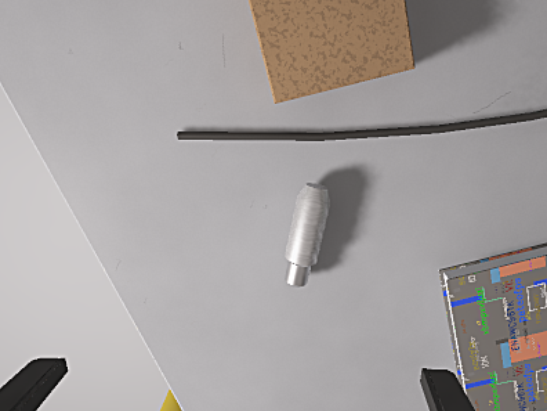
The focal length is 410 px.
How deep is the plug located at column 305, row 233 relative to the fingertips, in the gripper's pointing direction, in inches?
I'd say 3.5 in.

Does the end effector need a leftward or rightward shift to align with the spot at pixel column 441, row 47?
Should be right.

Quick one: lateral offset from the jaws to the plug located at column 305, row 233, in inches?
Something like 0.6 in right.

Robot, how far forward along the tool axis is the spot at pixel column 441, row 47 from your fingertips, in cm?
The spot at pixel column 441, row 47: 11.2 cm.

